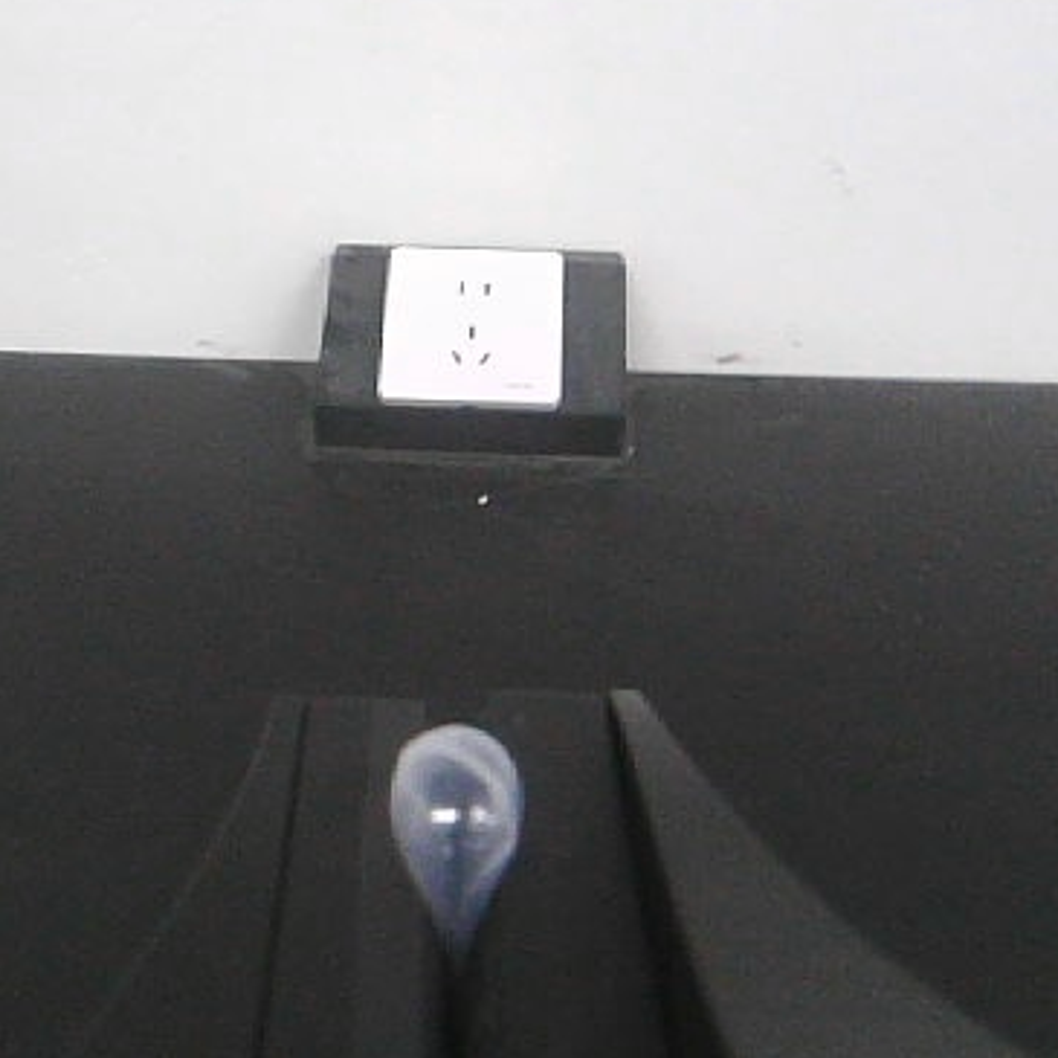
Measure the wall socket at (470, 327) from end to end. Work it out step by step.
Real size ~ 8.8 cm
Edge pixels: (382, 325), (565, 330)
Size in the image = sqrt((565 - 382)**2 + (330 - 325)**2) = 183 px
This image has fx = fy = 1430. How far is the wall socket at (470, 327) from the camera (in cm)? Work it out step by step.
Depth = focal length * real size / size in the image = 1430 * 8.8 / 183 = 68.8 cm
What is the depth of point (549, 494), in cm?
64.7
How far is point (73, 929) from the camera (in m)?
0.437
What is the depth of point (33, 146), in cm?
70.9
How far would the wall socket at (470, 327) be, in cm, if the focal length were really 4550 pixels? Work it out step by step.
Depth = focal length * real size / size in the image = 4550 * 8.8 / 183 = 218.8 cm
